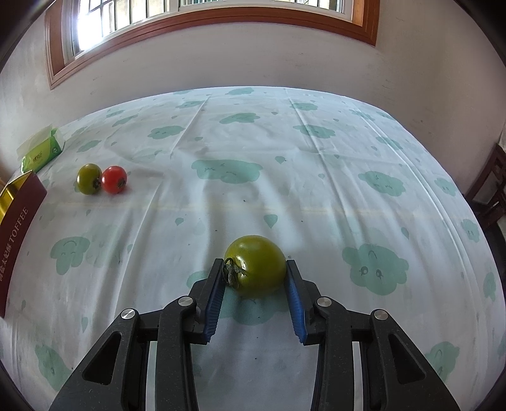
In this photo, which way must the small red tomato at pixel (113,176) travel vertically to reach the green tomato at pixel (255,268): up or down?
down
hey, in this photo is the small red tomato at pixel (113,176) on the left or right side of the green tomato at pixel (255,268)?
left
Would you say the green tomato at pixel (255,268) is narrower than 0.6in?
no
